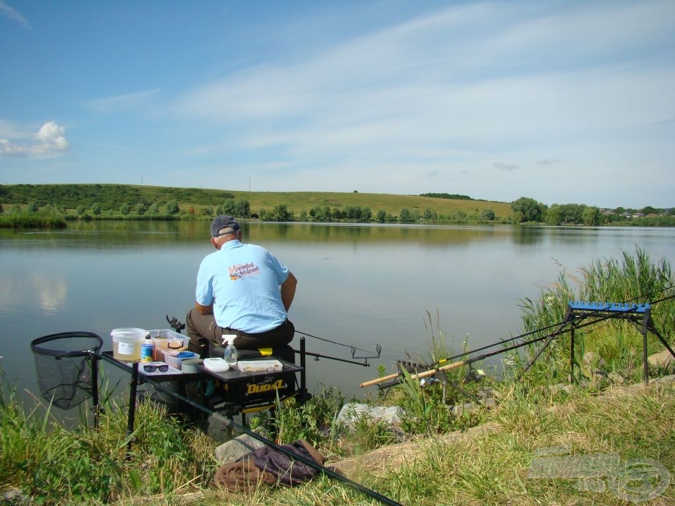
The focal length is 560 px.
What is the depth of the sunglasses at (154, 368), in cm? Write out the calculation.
Opposite edges: (143, 368), (168, 368)
Physical size ~ 16.3 cm
Size in the image = 168 - 143 = 25 px
Depth = focal length * physical size / size in the image = 560 * 16.3 / 25 = 365.1 cm
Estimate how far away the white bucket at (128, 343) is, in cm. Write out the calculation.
Opposite edges: (110, 334), (145, 334)
Physical size ~ 25.2 cm
Size in the image = 145 - 110 = 35 px
Depth = focal length * physical size / size in the image = 560 * 25.2 / 35 = 403.2 cm
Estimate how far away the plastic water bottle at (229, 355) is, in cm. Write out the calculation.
Opposite edges: (230, 340), (230, 367)
Physical size ~ 18.2 cm
Size in the image = 367 - 340 = 27 px
Depth = focal length * physical size / size in the image = 560 * 18.2 / 27 = 377.5 cm
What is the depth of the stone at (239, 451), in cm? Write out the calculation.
Opposite edges: (218, 462), (260, 441)
Physical size ~ 29.0 cm
Size in the image = sqrt((260 - 218)**2 + (462 - 441)**2) = 47 px
Depth = focal length * physical size / size in the image = 560 * 29.0 / 47 = 345.5 cm
